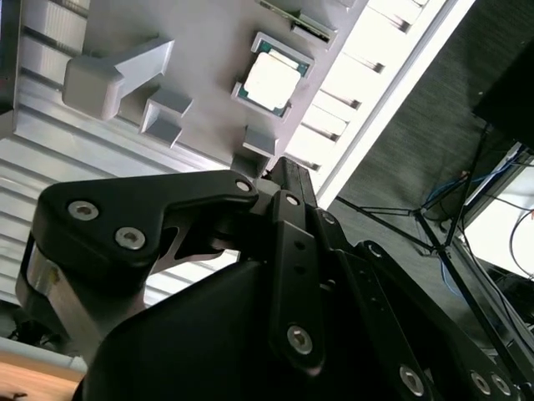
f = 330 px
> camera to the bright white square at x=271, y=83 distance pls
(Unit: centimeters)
approx. 30.4 centimeters
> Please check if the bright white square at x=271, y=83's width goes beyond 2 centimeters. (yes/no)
yes
